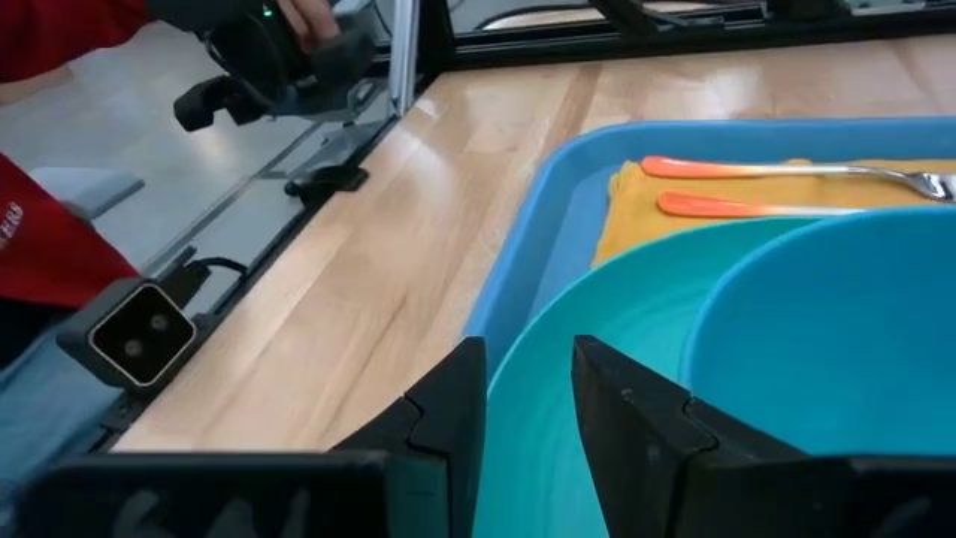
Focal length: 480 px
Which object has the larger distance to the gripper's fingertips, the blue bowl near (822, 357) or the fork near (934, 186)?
fork
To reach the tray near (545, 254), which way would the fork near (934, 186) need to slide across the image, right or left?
left
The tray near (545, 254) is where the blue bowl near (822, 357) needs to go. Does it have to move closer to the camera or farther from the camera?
farther
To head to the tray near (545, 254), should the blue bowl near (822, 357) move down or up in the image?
up
